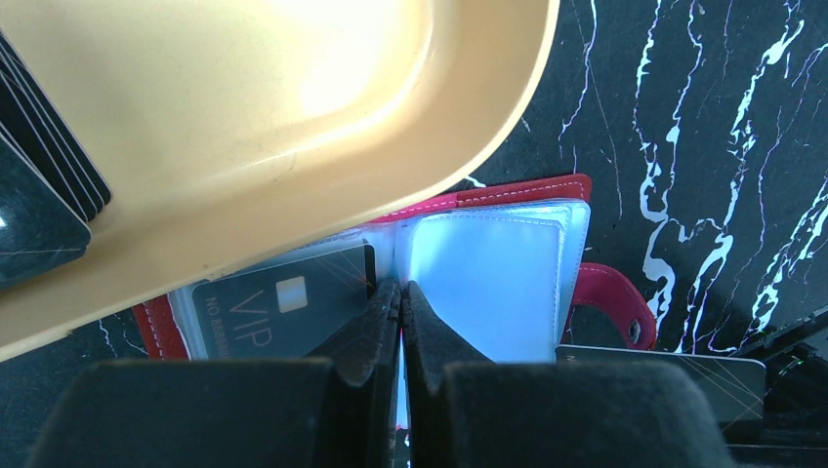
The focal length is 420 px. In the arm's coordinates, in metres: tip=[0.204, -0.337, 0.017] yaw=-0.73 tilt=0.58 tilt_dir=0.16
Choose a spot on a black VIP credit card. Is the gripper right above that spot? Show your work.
Black VIP credit card: at (271, 311)
Spot straight below the gripper: (399, 288)
Offset right in the picture ~ -0.044 m
Offset up in the picture ~ 0.007 m, after correcting for the viewing angle (in raw pixels, the point is below the landing spot)
Picture right, in the arm's axes = (cos(yaw), sin(yaw)) = (cos(-0.73), sin(-0.73)) = (0.745, -0.667)
Picture up, in the arm's axes = (-sin(yaw), cos(yaw)) = (0.667, 0.745)
Move = offset right * picture right + offset up * picture up = -0.044 * (0.745, -0.667) + 0.007 * (0.667, 0.745) = (-0.028, 0.035) m
New position = tip + move = (0.204, -0.337) + (-0.028, 0.035) = (0.176, -0.302) m
Length of the move = sqrt((-0.028)**2 + 0.035**2) = 0.045 m
Lined up (within 0.02 m)? 0.045 >= 0.02, so no
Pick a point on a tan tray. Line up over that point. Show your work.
Tan tray: at (274, 117)
Spot straight below the gripper: (399, 288)
Offset right in the picture ~ -0.036 m
Offset up in the picture ~ 0.062 m
Picture right, in the arm's axes = (cos(yaw), sin(yaw)) = (cos(-0.73), sin(-0.73)) = (0.745, -0.667)
Picture up, in the arm's axes = (-sin(yaw), cos(yaw)) = (0.667, 0.745)
Move = offset right * picture right + offset up * picture up = -0.036 * (0.745, -0.667) + 0.062 * (0.667, 0.745) = (0.015, 0.070) m
New position = tip + move = (0.204, -0.337) + (0.015, 0.070) = (0.219, -0.267) m
Length of the move = sqrt(0.015**2 + 0.070**2) = 0.072 m
Already lined up (within 0.02 m)? 0.072 >= 0.02, so no
